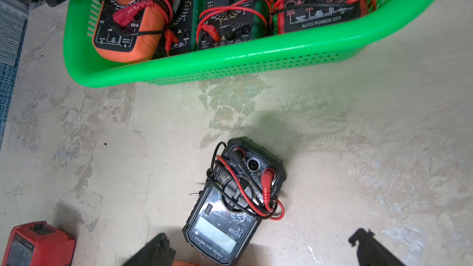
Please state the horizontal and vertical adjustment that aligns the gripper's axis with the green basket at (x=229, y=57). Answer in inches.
Go 1.1 in left and 2.8 in up.
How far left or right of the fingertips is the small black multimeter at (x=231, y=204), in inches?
From here, 1.3 in left.
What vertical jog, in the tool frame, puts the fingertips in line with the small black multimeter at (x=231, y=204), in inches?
Go 2.1 in down.
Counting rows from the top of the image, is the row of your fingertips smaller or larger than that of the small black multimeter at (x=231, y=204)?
The row number is larger for the fingertips.
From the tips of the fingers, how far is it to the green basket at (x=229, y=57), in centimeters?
12.2 cm in a straight line.
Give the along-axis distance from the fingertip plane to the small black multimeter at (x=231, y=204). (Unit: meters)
Roughly 0.079 m ahead of the tips.
